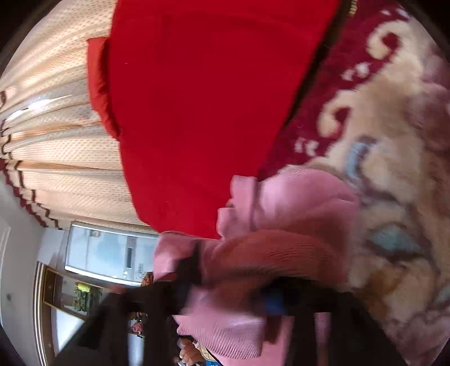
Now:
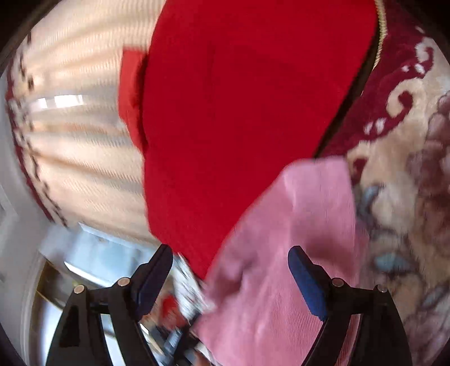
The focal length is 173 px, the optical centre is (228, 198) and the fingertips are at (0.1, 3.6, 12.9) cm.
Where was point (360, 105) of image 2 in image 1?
[336, 53]
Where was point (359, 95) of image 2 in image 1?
[334, 43]
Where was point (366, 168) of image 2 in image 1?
[351, 120]
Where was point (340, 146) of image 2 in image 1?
[316, 99]
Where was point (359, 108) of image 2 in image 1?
[335, 55]
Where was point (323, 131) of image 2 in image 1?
[296, 88]
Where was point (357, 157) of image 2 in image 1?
[338, 108]
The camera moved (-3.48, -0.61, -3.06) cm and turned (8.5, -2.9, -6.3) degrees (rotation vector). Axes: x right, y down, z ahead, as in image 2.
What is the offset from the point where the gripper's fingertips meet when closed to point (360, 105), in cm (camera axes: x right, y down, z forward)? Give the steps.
Match in image 1: (336, 53)
Lens distortion: too large to triangulate
Depth ~ 15.7 cm
Right of the camera ~ 17.9 cm
Down from the camera ~ -12.5 cm
Offset = (right, down, depth) - fingertips = (17.9, -12.5, 15.7) - (0.1, 3.6, 12.9) = (17.8, -16.1, 2.8) cm
Between the fingers? no
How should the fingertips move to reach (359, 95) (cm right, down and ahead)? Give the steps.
Match in image 1: (334, 43)
Lens distortion: too large to triangulate
Depth ~ 16.0 cm
Right of the camera ~ 18.9 cm
Down from the camera ~ -14.8 cm
Offset = (right, down, depth) - fingertips = (18.9, -14.8, 16.0) - (0.1, 3.6, 12.9) = (18.8, -18.4, 3.1) cm
Between the fingers? no
